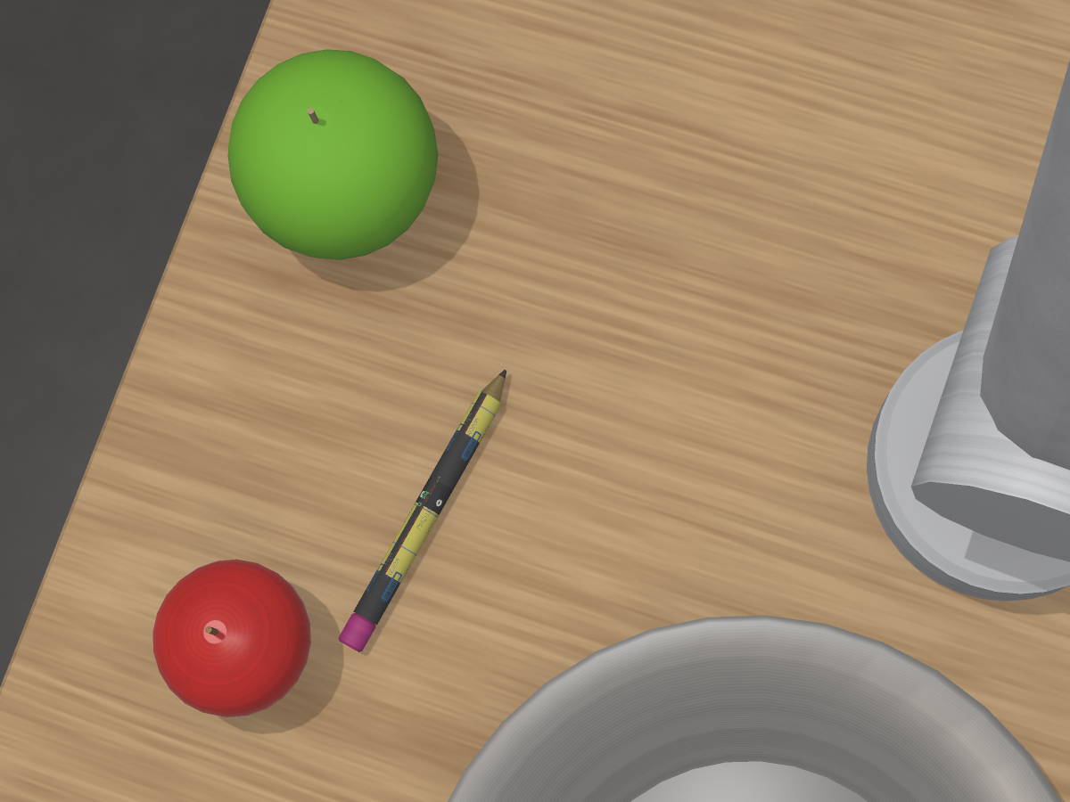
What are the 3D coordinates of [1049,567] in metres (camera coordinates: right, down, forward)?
(0.191, 0.062, 0.660)

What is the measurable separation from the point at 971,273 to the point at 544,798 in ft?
0.887

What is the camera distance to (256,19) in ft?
5.762

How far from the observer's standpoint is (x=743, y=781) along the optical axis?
68.2cm

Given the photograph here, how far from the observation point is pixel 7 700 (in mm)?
711

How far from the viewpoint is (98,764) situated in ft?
2.307

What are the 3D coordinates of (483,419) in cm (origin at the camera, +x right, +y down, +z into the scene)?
(-2.0, 0.7, 71.2)

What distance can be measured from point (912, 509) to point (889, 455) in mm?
22

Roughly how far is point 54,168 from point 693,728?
48.45 inches

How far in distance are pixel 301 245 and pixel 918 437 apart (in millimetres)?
248

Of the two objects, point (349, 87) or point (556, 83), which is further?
point (556, 83)

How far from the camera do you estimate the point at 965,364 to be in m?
0.576

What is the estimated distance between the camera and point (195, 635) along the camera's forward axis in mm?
657

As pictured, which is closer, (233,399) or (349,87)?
(349,87)

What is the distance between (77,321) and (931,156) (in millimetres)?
1140

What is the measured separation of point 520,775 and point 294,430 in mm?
167

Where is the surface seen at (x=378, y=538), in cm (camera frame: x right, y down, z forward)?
(-6.3, 5.5, 71.5)

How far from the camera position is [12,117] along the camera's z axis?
1751mm

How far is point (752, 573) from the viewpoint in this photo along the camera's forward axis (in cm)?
70.2

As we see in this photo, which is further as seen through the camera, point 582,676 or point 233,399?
point 233,399

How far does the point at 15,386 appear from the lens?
169.3cm
